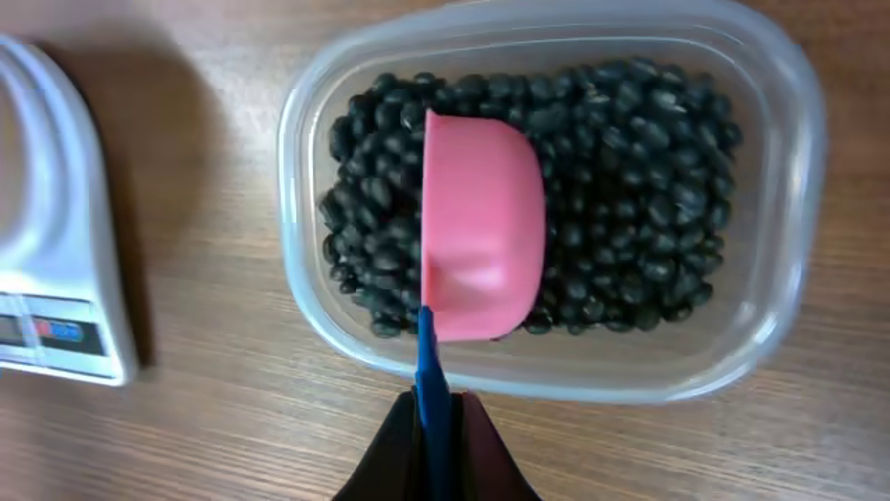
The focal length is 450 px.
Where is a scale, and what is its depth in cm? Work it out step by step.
Pixel: (66, 336)
Endpoints: (68, 81), (68, 377)
Apparent span = 377 - 81 = 296 px
True span ~ 19.2 cm
Depth = focal length * true span / apparent span = 450 * 19.2 / 296 = 29.2 cm
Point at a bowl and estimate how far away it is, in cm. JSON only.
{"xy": [558, 375], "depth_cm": 14.6}
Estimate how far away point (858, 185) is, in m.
0.170
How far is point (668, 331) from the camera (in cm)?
19.9
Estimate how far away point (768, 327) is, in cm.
12.4
